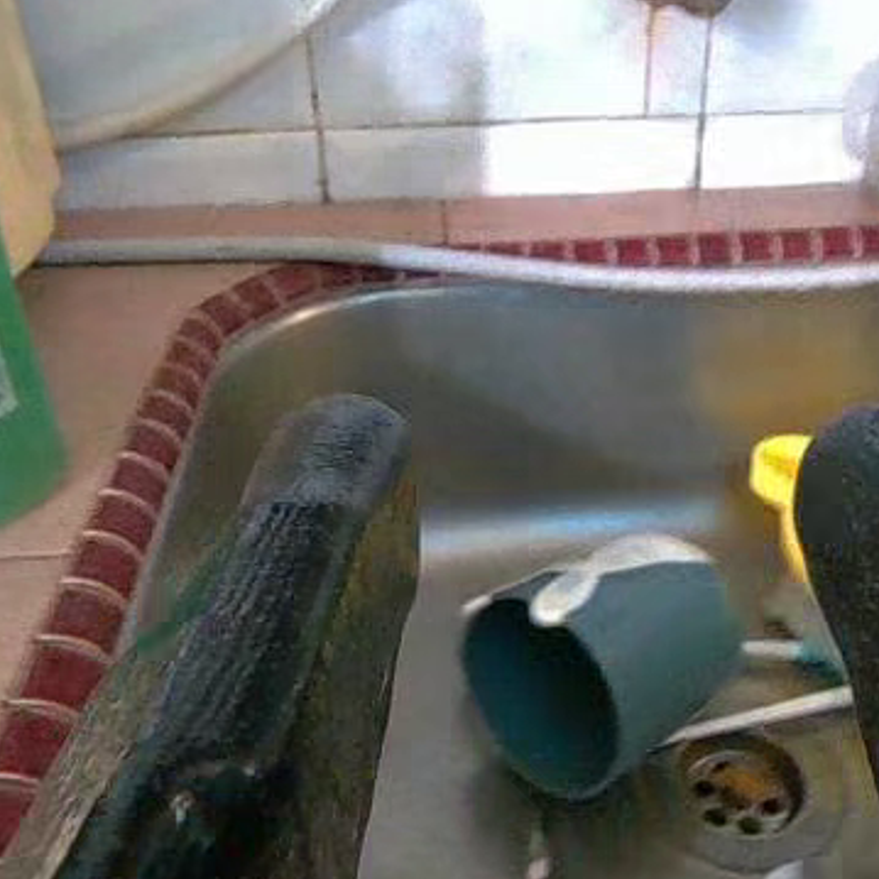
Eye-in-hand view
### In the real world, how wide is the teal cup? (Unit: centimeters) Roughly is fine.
It's about 7 cm across.

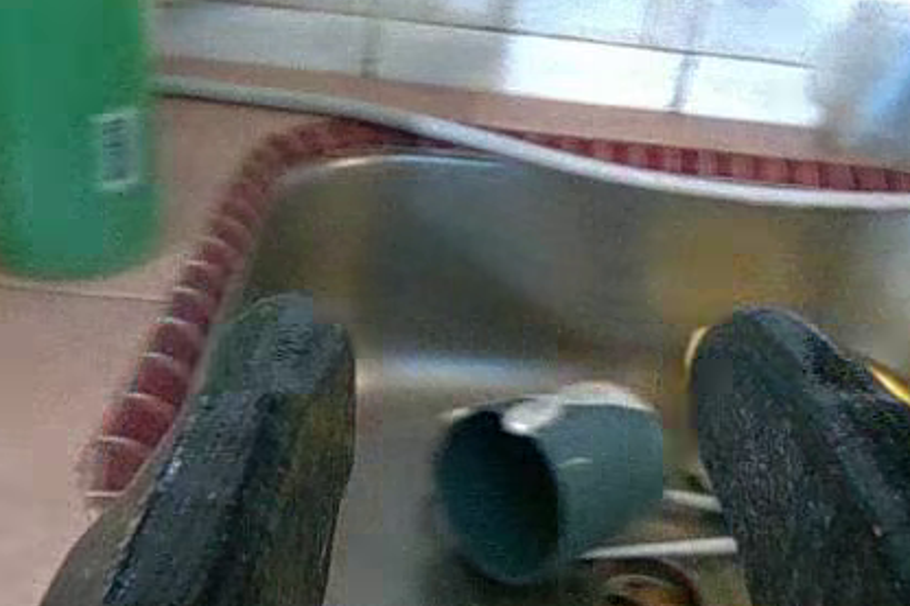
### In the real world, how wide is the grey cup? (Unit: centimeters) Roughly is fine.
It's about 8 cm across.

